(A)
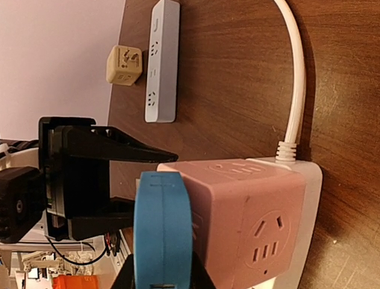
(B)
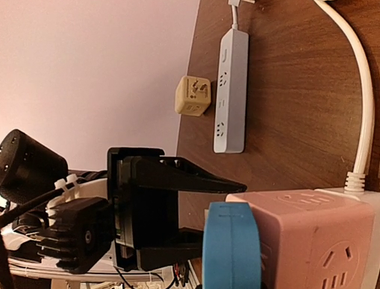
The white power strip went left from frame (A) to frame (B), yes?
No
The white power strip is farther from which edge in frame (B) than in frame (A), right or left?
Left
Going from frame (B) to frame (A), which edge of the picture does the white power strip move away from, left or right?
Right
